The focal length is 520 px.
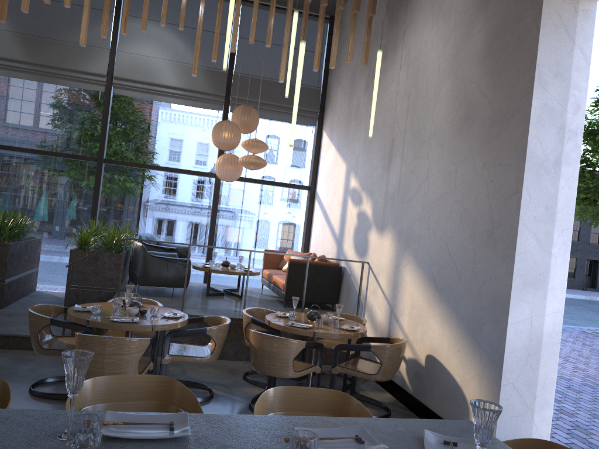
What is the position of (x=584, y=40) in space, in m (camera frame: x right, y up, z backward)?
(2.27, 1.47, -4.14)

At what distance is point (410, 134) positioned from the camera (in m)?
6.13

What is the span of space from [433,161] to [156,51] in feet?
19.7

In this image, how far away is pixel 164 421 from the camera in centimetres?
156

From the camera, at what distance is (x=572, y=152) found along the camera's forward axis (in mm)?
4134

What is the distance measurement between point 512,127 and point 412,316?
7.46ft

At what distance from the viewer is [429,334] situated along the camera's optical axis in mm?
5167

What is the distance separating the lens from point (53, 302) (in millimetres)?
7974

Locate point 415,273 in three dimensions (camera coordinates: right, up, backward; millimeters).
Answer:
(1253, -533, -5599)

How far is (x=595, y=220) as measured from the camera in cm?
1410

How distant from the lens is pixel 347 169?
27.1ft

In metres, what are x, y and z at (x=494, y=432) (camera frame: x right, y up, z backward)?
(1.51, -1.62, -4.03)

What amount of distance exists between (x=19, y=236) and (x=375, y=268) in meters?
5.54

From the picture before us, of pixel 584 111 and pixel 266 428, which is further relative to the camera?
pixel 584 111

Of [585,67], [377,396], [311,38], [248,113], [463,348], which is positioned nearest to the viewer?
[585,67]

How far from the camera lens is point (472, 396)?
4353 mm

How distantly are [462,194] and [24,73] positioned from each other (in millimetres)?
7687

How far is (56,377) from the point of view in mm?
5002

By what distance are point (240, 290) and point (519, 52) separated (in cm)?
620

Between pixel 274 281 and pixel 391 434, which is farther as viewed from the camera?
pixel 274 281

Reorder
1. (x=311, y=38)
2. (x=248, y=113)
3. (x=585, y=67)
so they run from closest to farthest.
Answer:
(x=585, y=67), (x=248, y=113), (x=311, y=38)

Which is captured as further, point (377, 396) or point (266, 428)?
point (377, 396)

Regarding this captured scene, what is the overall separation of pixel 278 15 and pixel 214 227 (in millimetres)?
4174
